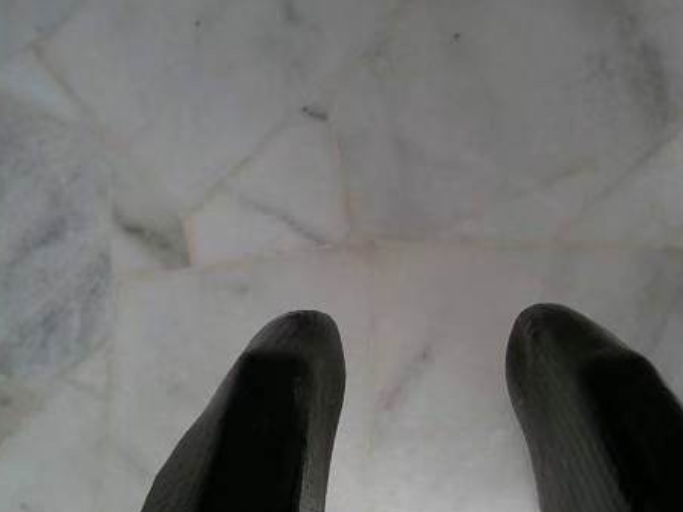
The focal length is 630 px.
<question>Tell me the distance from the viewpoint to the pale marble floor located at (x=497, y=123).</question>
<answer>~695 millimetres</answer>
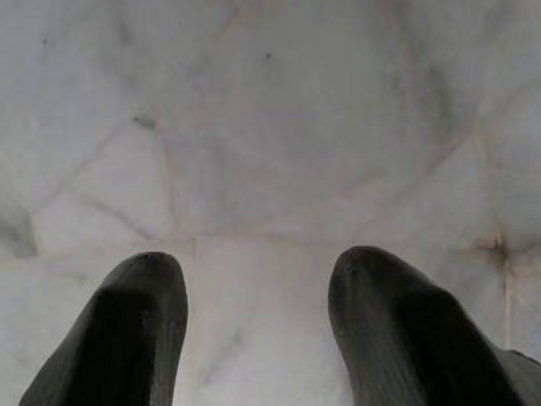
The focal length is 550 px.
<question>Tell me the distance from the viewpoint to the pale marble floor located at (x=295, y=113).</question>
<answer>~718 millimetres</answer>
